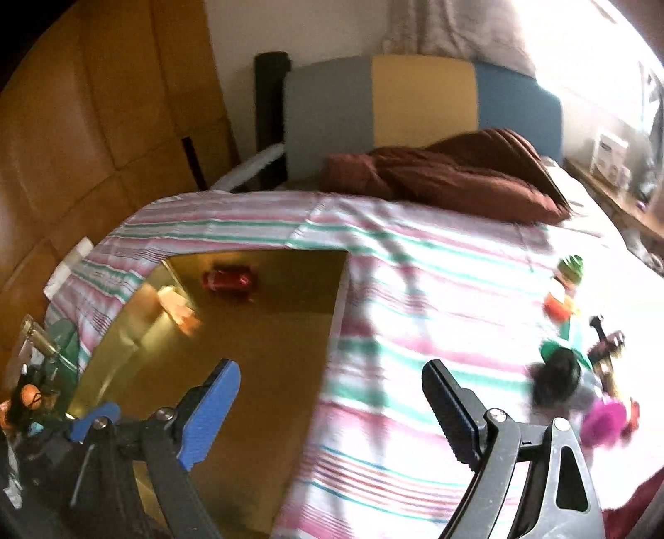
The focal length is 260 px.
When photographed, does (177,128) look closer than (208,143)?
Yes

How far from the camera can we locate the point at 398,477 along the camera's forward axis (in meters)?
0.141

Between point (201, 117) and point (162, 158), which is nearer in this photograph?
point (162, 158)

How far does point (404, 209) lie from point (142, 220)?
0.720m

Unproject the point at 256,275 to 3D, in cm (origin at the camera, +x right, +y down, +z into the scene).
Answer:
(-9.0, -1.9, 30.1)

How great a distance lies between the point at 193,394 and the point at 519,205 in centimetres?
47.6

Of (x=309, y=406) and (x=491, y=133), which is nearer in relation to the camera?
(x=309, y=406)

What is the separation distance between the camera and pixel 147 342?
266mm

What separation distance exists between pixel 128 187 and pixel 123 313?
2.774ft

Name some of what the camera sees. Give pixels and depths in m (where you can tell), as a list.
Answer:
- brown cushion [448,173]: 0.373 m
- striped bedspread [415,290]: 0.268 m
- dark cylinder toy [556,379]

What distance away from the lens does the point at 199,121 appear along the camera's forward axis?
0.966 meters

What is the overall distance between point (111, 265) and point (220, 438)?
53.6 centimetres

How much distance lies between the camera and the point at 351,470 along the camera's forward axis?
149 mm

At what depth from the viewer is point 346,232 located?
0.361 meters

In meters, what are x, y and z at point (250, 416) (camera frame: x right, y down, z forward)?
(-0.069, 0.108, 0.194)

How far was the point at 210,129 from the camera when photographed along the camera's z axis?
1.053 m

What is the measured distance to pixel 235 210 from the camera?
48.0 centimetres

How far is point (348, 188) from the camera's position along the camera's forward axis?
1.492 ft
